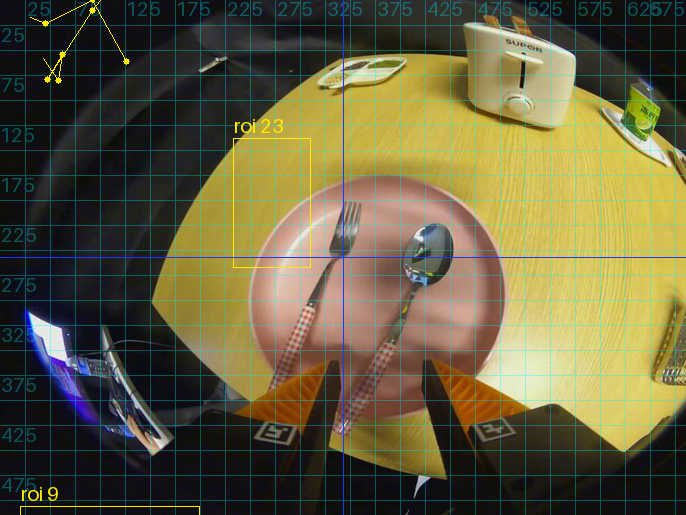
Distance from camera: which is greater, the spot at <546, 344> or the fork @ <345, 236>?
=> The fork @ <345, 236>
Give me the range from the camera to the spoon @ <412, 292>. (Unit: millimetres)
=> 173 mm
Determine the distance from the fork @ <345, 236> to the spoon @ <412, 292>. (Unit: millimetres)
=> 83 mm
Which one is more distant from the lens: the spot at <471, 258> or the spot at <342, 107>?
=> The spot at <342, 107>
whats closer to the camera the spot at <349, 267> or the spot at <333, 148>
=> The spot at <349, 267>
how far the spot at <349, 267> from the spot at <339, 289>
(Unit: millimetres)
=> 22 mm
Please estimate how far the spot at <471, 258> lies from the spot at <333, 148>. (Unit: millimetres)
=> 230 mm
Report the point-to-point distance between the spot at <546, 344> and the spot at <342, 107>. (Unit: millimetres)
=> 444 mm
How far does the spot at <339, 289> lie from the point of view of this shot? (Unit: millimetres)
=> 203 mm
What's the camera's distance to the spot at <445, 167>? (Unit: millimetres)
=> 219 mm
